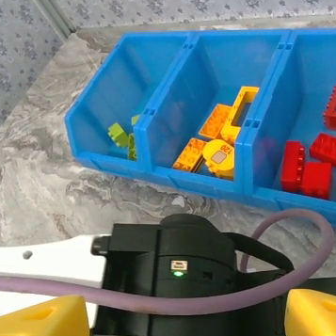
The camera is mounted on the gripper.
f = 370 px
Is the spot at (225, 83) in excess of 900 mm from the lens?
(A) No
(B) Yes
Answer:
A
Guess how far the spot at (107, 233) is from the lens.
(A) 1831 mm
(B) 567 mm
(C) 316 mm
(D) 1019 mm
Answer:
B
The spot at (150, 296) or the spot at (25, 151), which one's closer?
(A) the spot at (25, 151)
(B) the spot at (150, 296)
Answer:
B
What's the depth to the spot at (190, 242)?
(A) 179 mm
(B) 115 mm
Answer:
A
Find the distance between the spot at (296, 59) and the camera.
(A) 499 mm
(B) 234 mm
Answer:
A
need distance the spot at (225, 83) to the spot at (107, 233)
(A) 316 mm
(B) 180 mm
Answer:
A
